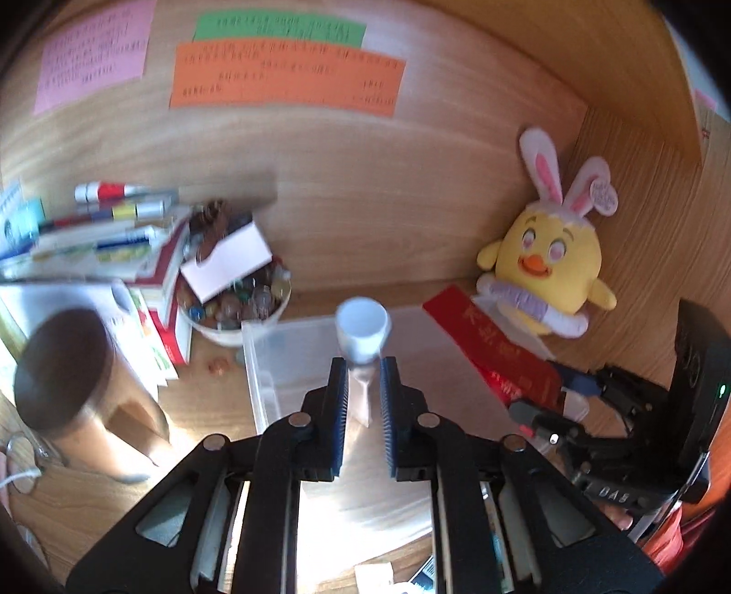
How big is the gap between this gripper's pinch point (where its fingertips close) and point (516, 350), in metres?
0.120

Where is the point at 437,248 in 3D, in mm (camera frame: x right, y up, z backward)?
(97, 65, -370)

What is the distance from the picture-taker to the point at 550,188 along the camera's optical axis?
0.300 meters

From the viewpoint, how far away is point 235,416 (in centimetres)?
20.2

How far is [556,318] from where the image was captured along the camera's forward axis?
0.273 m

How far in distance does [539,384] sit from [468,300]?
0.280 feet

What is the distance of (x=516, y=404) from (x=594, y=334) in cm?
31.0

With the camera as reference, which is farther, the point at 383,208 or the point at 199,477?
the point at 383,208

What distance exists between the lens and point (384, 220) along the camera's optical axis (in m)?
0.313

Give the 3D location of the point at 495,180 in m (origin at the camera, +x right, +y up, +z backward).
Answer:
(0.173, 0.153, -0.323)

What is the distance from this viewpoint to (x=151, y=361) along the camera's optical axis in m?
0.171

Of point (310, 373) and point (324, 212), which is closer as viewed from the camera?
point (310, 373)

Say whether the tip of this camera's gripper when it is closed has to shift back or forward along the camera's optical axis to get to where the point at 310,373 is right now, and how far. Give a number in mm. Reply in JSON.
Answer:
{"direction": "forward", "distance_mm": 96}

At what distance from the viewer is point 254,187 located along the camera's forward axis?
239 mm

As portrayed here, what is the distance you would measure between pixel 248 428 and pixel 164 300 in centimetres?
12.0

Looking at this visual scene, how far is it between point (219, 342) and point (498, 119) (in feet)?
1.265

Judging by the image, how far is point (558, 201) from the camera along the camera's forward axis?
0.304 m

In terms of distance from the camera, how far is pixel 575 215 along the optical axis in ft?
0.922

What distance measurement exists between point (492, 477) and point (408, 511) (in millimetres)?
155

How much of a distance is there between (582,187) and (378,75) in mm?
305

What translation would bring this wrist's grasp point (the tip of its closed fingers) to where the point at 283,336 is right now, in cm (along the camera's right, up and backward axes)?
(-5.9, 0.5, -6.6)

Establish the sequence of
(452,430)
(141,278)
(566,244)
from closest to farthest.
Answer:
(452,430) → (141,278) → (566,244)

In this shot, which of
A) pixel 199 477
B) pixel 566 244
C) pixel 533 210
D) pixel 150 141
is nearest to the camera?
pixel 199 477

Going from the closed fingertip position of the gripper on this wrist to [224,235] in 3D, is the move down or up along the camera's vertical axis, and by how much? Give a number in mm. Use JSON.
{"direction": "up", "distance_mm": 81}

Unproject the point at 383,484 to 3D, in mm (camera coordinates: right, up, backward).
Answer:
(13, -147, -184)

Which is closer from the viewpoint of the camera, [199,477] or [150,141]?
[199,477]

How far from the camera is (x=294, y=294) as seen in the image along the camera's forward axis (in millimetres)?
333
